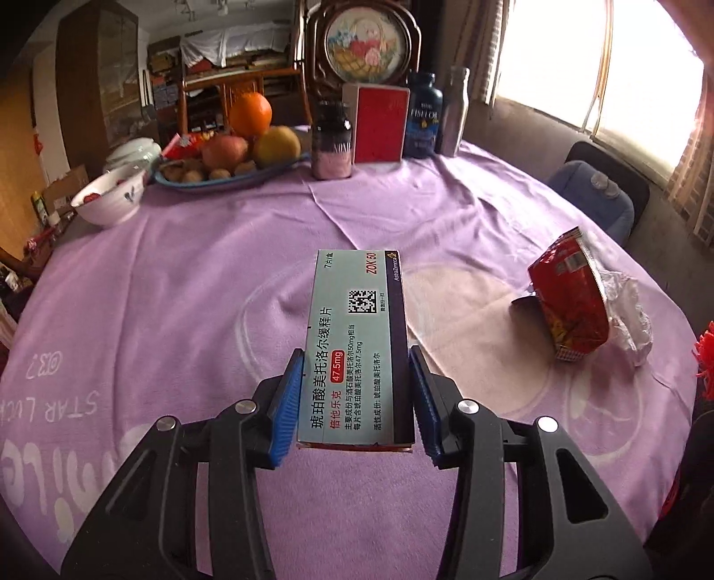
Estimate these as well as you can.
### right or left: where does the red snack bag located at (569, 297) have to go to get to the red box located at (379, 123)?
a) right
b) left
b)

### The dark jar stays where it is. Does the red snack bag located at (569, 297) need to be moved left or right to reach it?
a) right
b) left
b)

### Horizontal position check: is the fruit tray located at (209, 183) right or left of the dark jar in the image?
a) left
b) right
a)

### If the robot picked up the dark jar, which horizontal direction would it need to carry it to reach the metal bottle located at (453, 112)?
a) left
b) right
b)

### Would a robot that picked up the pale green medicine box located at (357, 348) and carried it to the red box located at (379, 123) need to move it farther from the camera or closer to the camera?
a) farther
b) closer
a)

